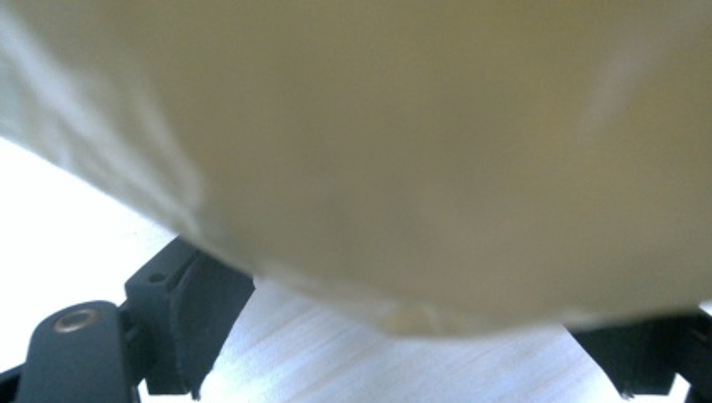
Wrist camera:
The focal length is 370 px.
### Is pixel (105, 368) more in the foreground than pixel (66, 214)? (Y/N)
Y

### Estimate how far from the lens pixel (468, 346) is.
Depth: 17.3 cm.

### What's the depth to pixel (32, 250)?
Roughly 16.3 cm from the viewpoint.

### I'm wondering how far pixel (441, 383) is from pixel (66, 214).
It comes to 19.1 cm.

### Checking: how far is pixel (461, 344) from my camera right now?
The depth is 17.3 cm.

### Depth to pixel (441, 383), please.
16.4 cm or so.

### So how far away from us is pixel (456, 360) in this picture?
The depth is 16.9 cm.

